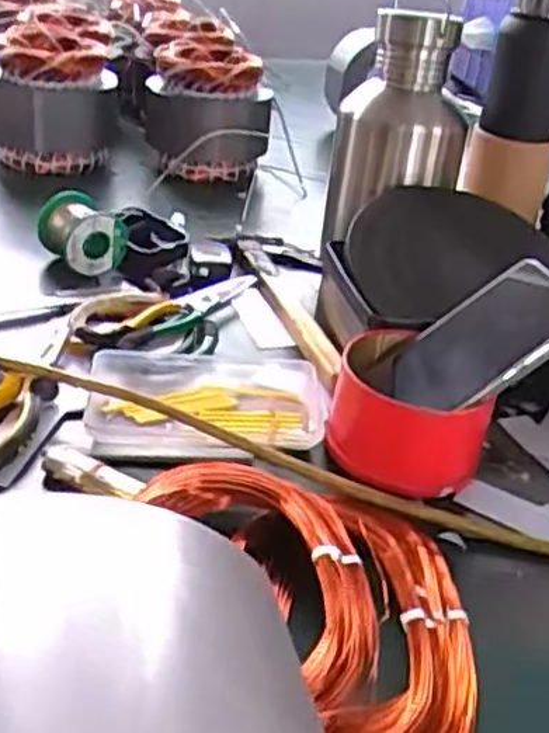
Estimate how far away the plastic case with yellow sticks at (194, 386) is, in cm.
59.5
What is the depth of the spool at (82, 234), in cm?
77.9
